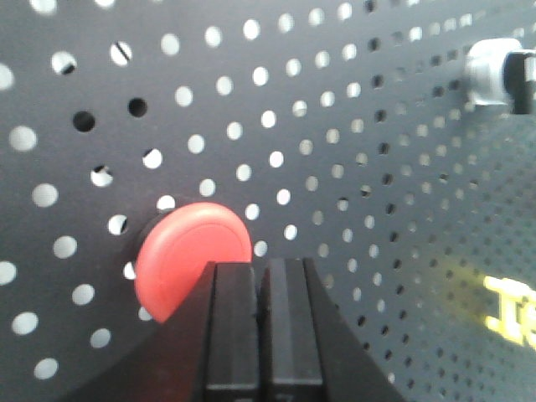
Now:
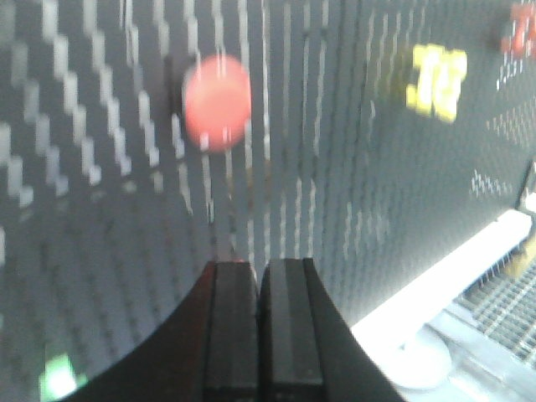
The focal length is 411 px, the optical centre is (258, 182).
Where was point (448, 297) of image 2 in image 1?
out of view
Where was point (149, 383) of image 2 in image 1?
on the gripper
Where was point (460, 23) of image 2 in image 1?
[527, 225]
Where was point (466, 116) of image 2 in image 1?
out of view
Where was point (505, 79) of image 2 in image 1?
out of view
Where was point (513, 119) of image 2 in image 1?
out of view
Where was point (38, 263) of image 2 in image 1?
out of view
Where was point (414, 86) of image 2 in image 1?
[494, 316]
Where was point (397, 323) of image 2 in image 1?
out of view
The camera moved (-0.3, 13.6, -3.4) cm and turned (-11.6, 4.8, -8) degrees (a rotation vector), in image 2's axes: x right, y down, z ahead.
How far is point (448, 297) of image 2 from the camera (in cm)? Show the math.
In image 1: out of view, so can't triangulate
Depth by eye: about 55.3 cm
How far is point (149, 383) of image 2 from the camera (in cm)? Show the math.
In image 1: it moves with the camera, so can't triangulate
Depth by eye: about 6.3 cm
